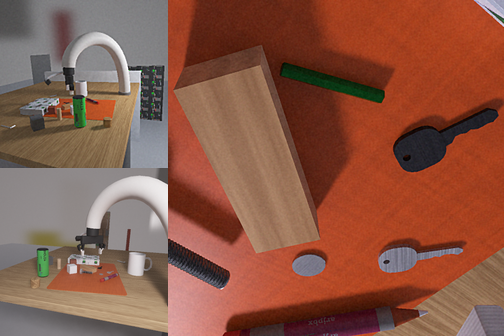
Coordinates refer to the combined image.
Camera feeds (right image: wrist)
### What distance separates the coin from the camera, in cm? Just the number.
24.0

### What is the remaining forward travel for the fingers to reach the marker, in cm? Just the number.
7.6

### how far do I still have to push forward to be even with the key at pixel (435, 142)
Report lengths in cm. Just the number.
8.8

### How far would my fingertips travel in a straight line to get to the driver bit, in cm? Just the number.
9.5

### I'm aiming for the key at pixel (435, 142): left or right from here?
right

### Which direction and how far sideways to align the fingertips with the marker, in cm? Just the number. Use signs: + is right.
+3.2

